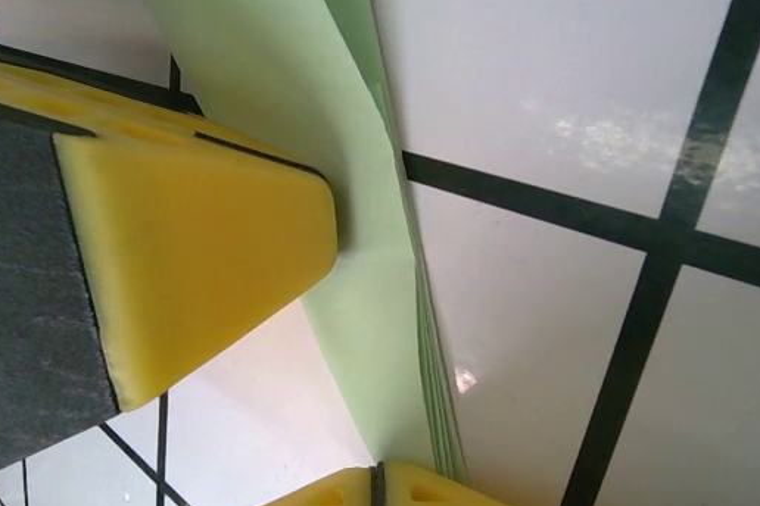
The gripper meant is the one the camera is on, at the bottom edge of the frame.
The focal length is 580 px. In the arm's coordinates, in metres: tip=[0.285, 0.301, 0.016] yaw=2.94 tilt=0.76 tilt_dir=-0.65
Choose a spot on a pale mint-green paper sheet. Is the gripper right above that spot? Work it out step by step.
Pale mint-green paper sheet: at (259, 8)
Going straight down, the gripper lands at: (405, 483)
Gap right in the image ≈ -0.022 m
Gap up in the image ≈ 0.078 m
Image right, in the arm's axes = (cos(yaw), sin(yaw)) = (cos(2.94), sin(2.94)) = (-0.980, 0.200)
Image up, in the arm's axes = (-sin(yaw), cos(yaw)) = (-0.200, -0.980)
Move = gap right × image right + gap up × image up = -0.022 × (-0.980, 0.200) + 0.078 × (-0.200, -0.980) = (0.006, -0.081) m
New position = tip + move = (0.285, 0.301) + (0.006, -0.081) = (0.291, 0.220) m
Distance to move = √(0.006² + (-0.081)²) = 0.081 m
Lined up (within 0.02 m)? 0.081 ≥ 0.02, so no
